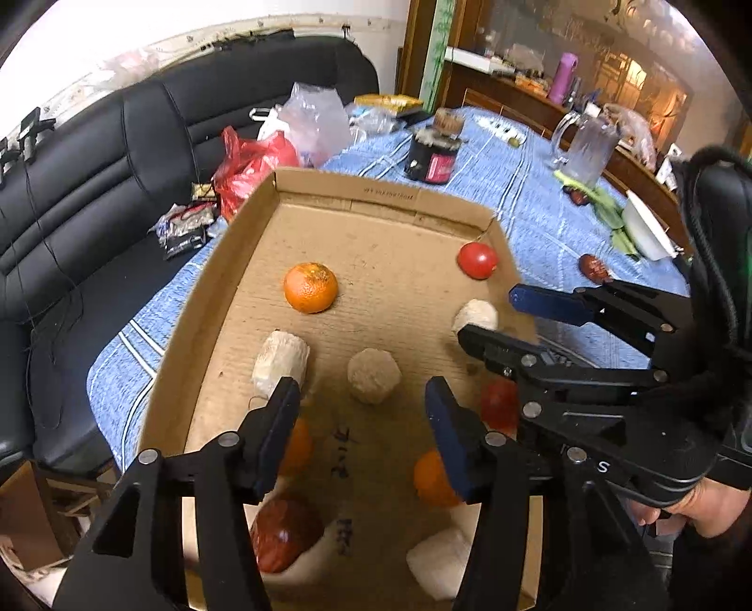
> Is the pale round woven-looking ball too wide for a parallel gripper with a 68 millimeters stroke?
No.
> Relative to where the pale round woven-looking ball is, is the shallow brown cardboard tray at <386, 197> farther from the lens or closer to it?
Farther.
> Should the pale round woven-looking ball go down or up in the frame in order to reach the shallow brown cardboard tray at <386, 197>?
Up.
